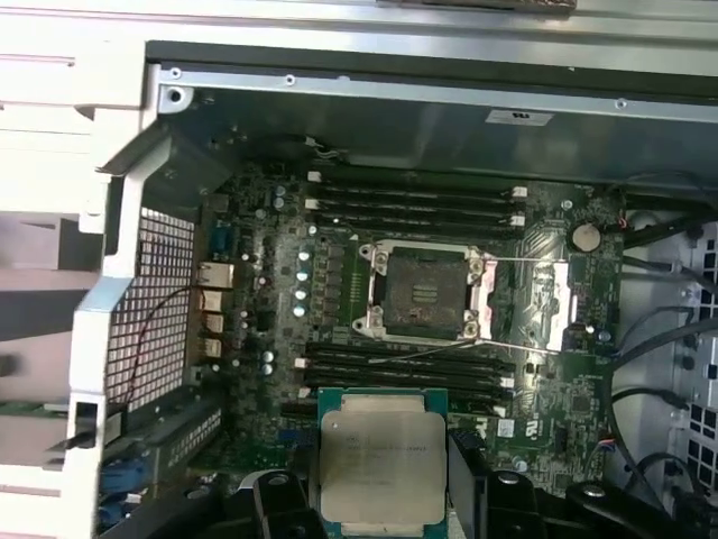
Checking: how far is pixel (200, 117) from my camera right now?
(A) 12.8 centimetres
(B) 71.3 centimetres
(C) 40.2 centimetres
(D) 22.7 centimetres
(D) 22.7 centimetres
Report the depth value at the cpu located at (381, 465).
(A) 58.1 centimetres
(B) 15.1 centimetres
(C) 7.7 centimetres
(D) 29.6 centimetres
(B) 15.1 centimetres
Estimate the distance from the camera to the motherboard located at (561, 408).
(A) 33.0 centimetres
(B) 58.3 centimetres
(A) 33.0 centimetres
